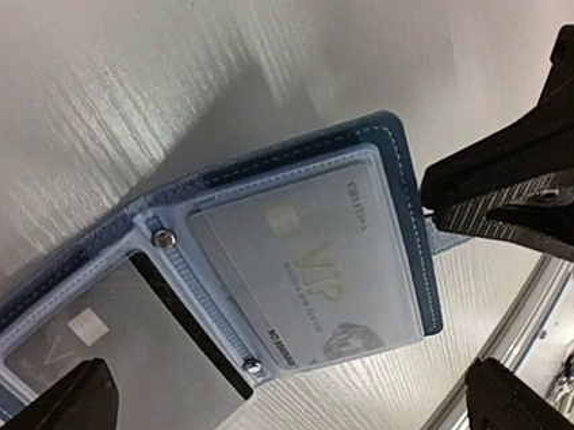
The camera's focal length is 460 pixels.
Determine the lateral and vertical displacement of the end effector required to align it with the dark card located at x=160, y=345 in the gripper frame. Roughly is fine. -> left by 4 cm / down by 3 cm
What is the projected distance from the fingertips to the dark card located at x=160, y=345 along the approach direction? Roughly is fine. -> roughly 4 cm
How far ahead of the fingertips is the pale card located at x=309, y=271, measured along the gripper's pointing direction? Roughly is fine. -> roughly 5 cm
